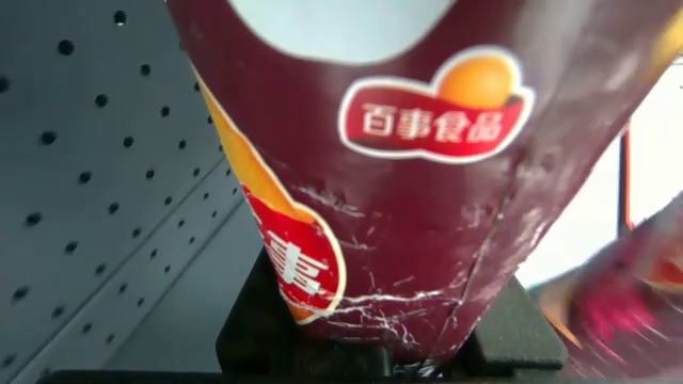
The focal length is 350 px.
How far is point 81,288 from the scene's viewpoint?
0.171 metres

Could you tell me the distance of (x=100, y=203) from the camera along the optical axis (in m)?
0.163

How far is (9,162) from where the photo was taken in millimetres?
122

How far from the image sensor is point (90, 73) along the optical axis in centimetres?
13.4

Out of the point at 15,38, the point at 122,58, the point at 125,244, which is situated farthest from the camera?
the point at 125,244

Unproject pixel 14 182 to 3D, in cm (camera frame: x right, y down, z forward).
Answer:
(-12.0, -0.5, 12.6)

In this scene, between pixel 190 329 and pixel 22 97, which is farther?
pixel 190 329

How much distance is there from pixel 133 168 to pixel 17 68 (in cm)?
6.5

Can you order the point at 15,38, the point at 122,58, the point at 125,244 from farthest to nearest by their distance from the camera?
the point at 125,244 → the point at 122,58 → the point at 15,38

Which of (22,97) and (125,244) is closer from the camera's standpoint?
(22,97)

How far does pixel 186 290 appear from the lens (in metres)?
0.238

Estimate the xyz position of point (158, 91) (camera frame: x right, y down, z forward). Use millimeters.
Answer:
(-88, -51, 166)

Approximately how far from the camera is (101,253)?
6.89 inches

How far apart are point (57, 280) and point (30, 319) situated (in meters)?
0.019

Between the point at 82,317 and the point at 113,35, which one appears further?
the point at 82,317

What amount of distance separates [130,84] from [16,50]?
0.042 m

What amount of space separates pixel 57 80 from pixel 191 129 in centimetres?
7.5

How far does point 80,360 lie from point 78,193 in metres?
0.102

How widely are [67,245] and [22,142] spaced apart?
0.188 feet

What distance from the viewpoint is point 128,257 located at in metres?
0.192

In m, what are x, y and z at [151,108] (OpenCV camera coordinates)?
(-0.092, -0.043, 0.167)

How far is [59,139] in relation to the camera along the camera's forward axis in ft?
0.440

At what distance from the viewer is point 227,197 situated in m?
0.260
